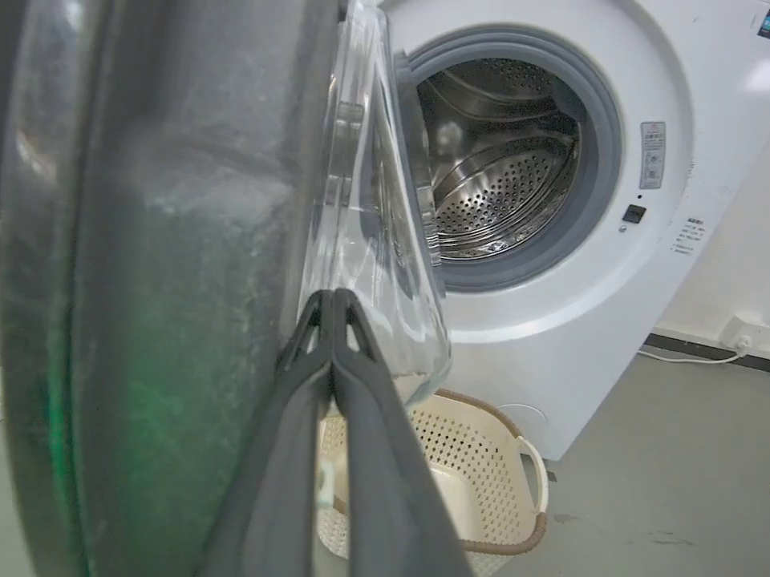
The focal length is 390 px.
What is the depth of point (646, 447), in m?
0.80
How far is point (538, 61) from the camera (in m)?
0.44
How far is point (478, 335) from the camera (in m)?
0.61
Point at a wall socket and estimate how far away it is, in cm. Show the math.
Position in the image: (743, 327)
Endpoints: (723, 328), (764, 340)
Apparent span = √((764 − 723)² + (340 − 328)²) = 43 px
Real span ≈ 11.3 cm
Depth = focal length × real span / apparent span = 390 × 11.3 / 43 = 102.5 cm
